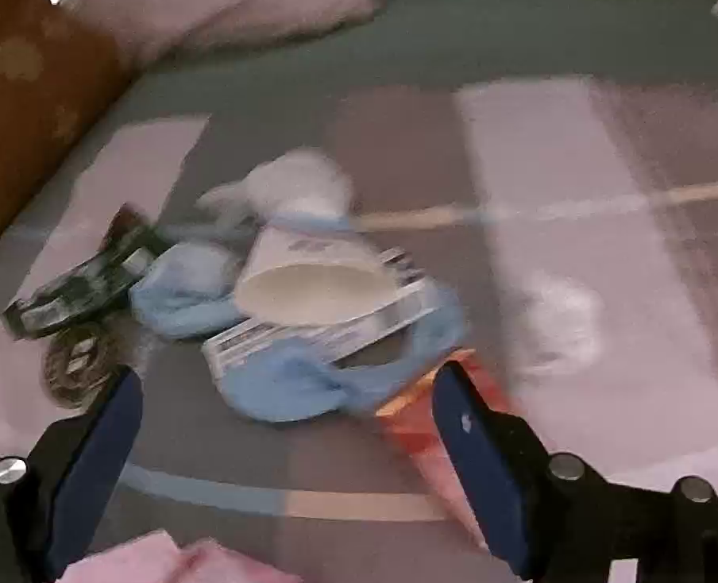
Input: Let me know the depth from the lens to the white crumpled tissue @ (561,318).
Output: About 28.6 centimeters.
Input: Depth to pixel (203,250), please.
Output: Pixel (203,250) sits about 31.1 centimeters away.
